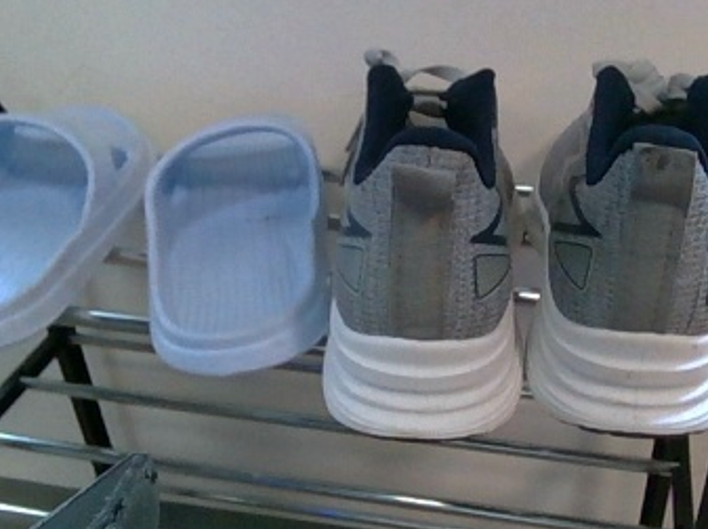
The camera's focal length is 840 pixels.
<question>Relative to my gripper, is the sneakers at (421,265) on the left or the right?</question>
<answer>Aligning the TCP with the sneakers at (421,265) requires a shift to the left.</answer>
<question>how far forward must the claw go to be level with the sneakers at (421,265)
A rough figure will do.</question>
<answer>The forward offset of the sneakers at (421,265) from the gripper's fingertips along the approach axis is 9in.</answer>
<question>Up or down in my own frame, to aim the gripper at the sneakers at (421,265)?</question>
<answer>To aim directly at the sneakers at (421,265), the end effector must shift, in its own frame, down.</answer>
